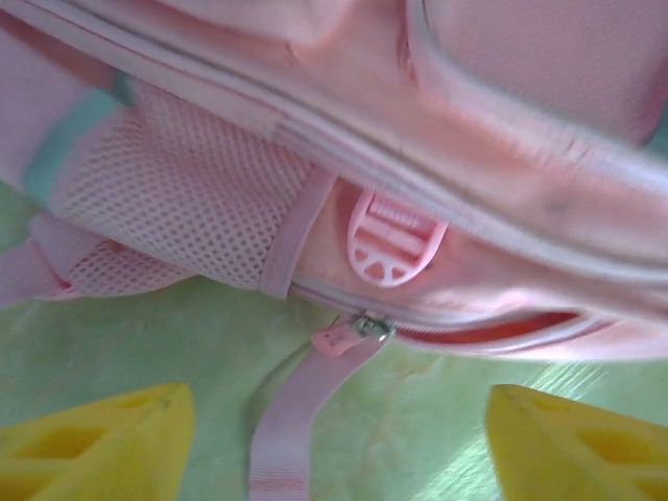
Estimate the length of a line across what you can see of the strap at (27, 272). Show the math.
Physical size: about 2.3 cm
Endpoints: (21, 245), (34, 298)
Size in pixels = sqrt((34 - 21)^2 + (298 - 245)^2) = 55 px
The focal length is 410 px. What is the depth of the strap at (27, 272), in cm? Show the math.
Distance from the camera = focal length * physical size / size in pixels = 410 * 2.3 / 55 = 17.1 cm
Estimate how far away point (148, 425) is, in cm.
7.4
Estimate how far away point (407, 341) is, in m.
0.153
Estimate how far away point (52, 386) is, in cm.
17.4
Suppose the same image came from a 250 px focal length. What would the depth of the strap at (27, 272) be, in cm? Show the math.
Distance from the camera = focal length * physical size / size in pixels = 250 * 2.3 / 55 = 10.5 cm
